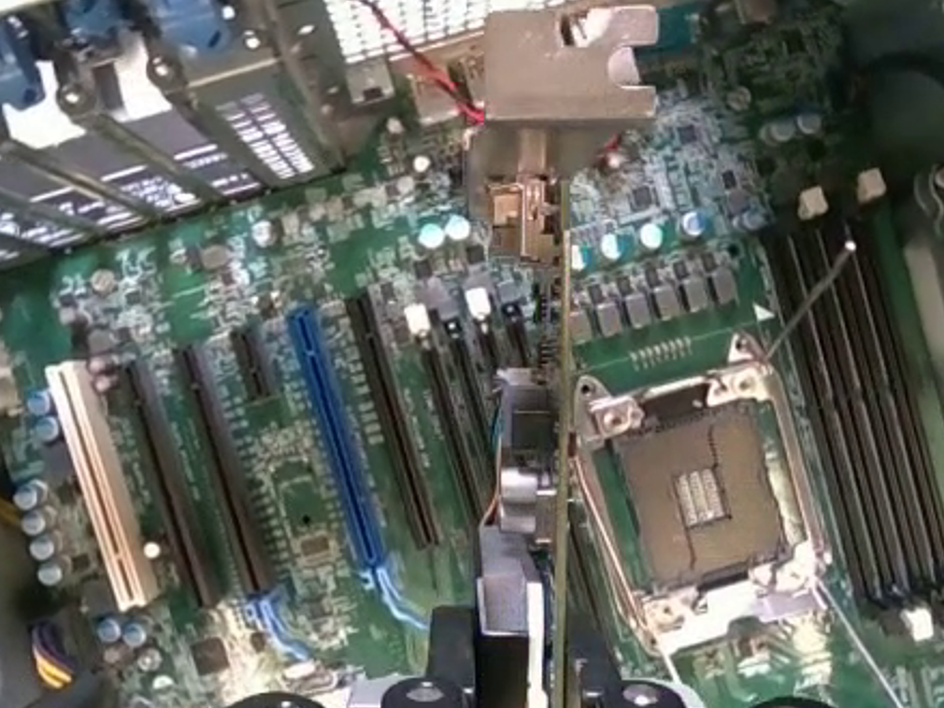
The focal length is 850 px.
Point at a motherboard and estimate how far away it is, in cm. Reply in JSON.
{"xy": [250, 435], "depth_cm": 29.7}
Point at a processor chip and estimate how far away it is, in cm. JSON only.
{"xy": [704, 504], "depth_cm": 29.6}
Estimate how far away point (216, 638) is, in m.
0.299
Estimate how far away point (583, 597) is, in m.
0.296
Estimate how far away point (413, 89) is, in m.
0.274
